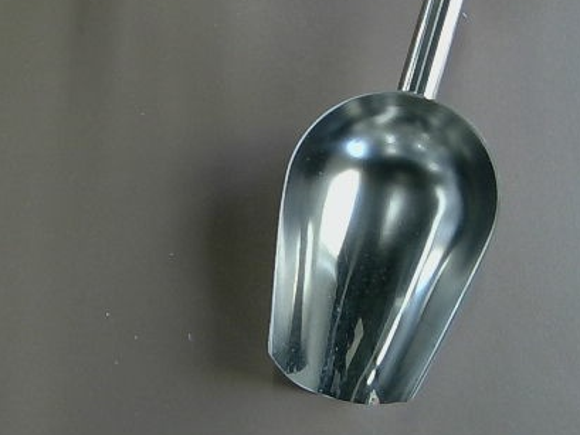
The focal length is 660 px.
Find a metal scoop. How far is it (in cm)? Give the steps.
Pixel: (389, 204)
Edge pixels: (305, 134), (494, 172)
Apparent span = √((494 − 305)² + (172 − 134)²) = 193 px
Actual span ≈ 8.6 cm
Distance from the camera = focal length × actual span ÷ apparent span = 660 × 8.6 ÷ 193 = 29.4 cm
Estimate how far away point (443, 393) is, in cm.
31.5
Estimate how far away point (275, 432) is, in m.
0.315
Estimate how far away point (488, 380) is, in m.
0.316
